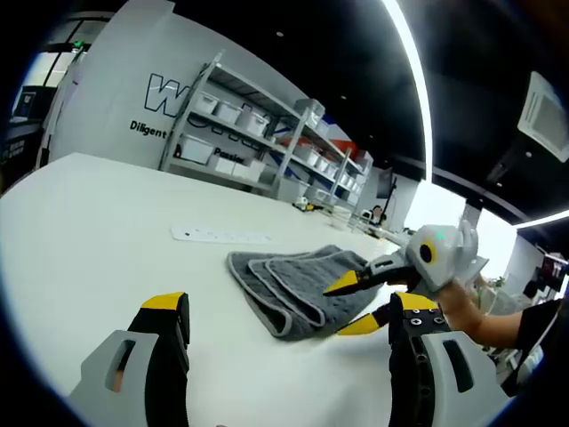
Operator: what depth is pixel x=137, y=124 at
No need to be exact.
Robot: 5ft
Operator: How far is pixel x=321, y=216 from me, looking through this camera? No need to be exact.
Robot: 5ft
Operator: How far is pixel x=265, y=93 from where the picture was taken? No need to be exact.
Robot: 7ft
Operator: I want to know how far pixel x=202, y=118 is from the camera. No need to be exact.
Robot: 7ft
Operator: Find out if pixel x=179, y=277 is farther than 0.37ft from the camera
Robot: yes
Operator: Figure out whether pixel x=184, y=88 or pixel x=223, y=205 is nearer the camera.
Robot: pixel x=223, y=205
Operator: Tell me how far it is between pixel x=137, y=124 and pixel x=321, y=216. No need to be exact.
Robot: 8ft
